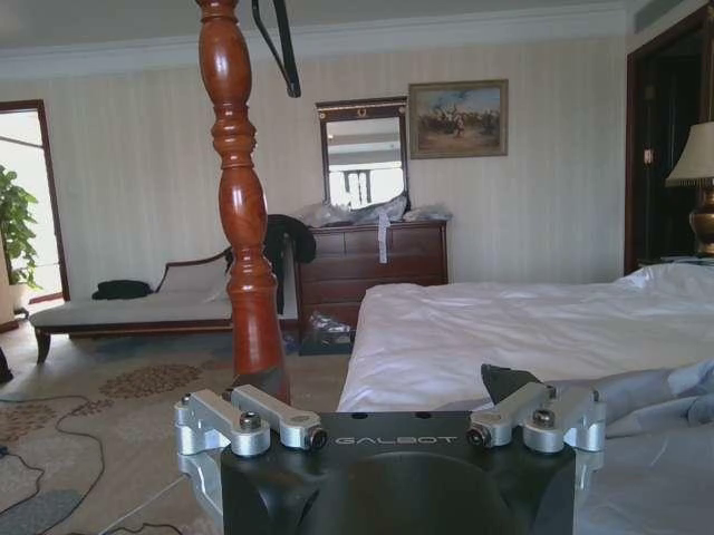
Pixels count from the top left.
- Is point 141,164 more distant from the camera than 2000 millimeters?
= yes
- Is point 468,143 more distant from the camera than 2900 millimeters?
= yes
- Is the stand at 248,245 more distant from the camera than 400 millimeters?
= yes
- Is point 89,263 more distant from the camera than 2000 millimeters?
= yes
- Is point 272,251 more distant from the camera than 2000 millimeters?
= yes
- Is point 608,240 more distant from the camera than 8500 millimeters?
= no
